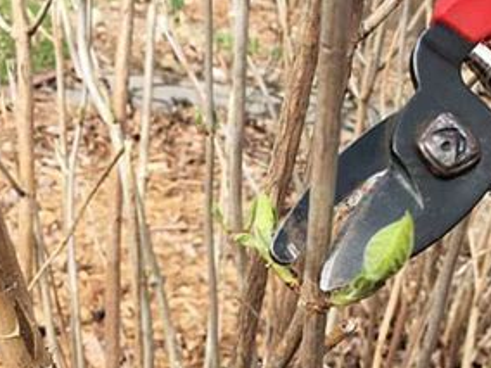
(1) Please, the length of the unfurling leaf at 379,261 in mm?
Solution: 27 mm
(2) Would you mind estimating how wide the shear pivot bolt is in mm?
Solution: 17 mm
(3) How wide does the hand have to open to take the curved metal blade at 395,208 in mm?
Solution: 25 mm
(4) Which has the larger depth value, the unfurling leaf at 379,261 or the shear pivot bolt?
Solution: the shear pivot bolt
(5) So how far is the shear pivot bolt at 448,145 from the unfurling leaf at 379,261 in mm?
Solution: 86 mm
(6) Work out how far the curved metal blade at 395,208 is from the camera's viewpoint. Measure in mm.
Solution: 408 mm
